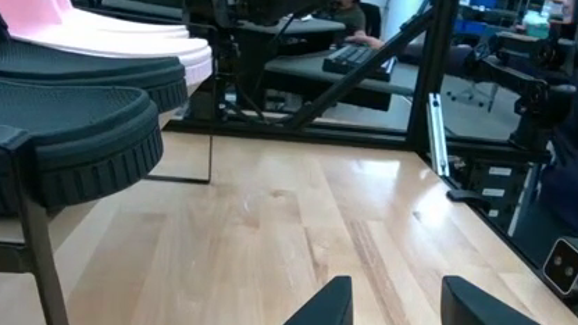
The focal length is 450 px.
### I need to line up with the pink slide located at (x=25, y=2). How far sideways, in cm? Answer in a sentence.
The left-right offset of the pink slide located at (x=25, y=2) with respect to the end effector is 24.6cm left.

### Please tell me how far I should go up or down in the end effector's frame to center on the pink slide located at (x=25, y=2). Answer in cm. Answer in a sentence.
In the gripper's own frame, the vertical correction needed to align with the pink slide located at (x=25, y=2) is 8.9cm up.

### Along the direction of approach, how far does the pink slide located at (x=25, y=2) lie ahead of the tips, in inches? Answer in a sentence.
Along the gripper's pointing direction, the pink slide located at (x=25, y=2) lies ahead of the fingertips by 9.9in.

